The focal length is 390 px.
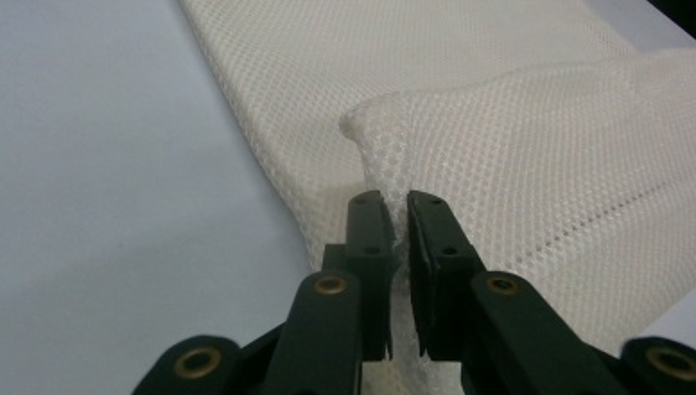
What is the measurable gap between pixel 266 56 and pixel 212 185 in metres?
0.09

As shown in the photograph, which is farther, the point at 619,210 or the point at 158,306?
the point at 619,210

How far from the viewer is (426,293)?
80 millimetres

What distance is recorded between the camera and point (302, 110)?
194mm

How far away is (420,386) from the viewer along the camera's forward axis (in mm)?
107

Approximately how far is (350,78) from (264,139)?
0.07 metres

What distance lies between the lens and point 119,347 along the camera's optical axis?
12.4 centimetres

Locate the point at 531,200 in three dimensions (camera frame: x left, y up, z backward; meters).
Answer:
(-0.083, -0.001, -0.173)

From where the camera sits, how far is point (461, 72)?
26.1 cm

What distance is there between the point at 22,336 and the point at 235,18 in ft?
0.58

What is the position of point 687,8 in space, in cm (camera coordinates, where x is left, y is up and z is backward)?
(-41.4, 23.1, -46.3)

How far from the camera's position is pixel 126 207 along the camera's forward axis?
14.8 centimetres

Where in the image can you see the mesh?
(551, 153)

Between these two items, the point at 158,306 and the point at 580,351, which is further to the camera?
the point at 158,306

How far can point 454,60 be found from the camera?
0.874 ft

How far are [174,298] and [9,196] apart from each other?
0.224 feet

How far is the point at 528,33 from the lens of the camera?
326 mm

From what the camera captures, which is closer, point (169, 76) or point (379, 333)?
point (379, 333)
